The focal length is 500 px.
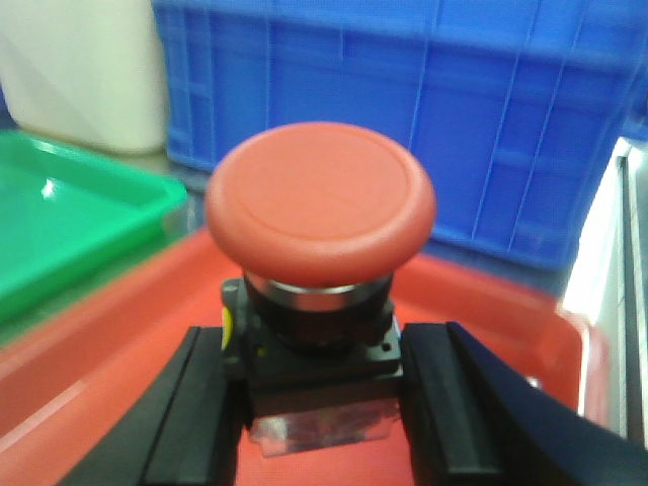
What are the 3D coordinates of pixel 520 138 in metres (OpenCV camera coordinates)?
(0.139, -0.063, 0.352)

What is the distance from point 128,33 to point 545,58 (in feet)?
1.22

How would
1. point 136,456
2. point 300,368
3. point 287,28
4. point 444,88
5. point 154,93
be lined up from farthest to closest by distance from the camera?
point 154,93 > point 287,28 > point 444,88 > point 300,368 > point 136,456

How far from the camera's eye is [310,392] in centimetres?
9.5

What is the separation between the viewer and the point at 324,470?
0.23 m

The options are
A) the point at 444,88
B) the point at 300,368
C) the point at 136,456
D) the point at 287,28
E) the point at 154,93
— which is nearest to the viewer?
the point at 136,456

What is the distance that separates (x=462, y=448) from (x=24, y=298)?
28.5cm

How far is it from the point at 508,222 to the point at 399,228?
13.07 inches

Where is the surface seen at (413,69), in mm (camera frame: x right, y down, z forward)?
(67, -117, 370)

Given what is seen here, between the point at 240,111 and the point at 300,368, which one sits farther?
the point at 240,111

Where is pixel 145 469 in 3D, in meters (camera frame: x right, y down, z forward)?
(-0.025, 0.034, 0.070)

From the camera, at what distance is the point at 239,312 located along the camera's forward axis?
10.0 centimetres

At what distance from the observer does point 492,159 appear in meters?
0.36

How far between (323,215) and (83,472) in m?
0.05

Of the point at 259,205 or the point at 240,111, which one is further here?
the point at 240,111

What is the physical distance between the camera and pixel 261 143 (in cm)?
9.2

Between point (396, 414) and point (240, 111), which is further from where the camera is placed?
point (240, 111)

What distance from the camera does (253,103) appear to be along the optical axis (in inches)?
17.89

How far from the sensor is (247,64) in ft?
1.48

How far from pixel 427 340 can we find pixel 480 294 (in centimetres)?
21.6

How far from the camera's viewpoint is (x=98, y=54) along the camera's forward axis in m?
0.50

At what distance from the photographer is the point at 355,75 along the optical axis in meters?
0.40

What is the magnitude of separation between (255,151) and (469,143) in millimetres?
307
